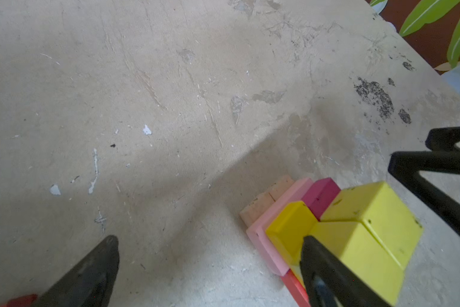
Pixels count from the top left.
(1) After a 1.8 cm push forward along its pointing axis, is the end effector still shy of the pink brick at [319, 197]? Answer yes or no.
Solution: yes
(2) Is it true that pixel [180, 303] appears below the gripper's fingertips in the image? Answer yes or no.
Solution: yes
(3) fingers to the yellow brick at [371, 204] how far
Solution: 8.6 cm
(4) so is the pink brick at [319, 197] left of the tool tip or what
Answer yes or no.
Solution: no
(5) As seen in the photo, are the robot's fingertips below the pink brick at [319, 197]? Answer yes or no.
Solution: yes
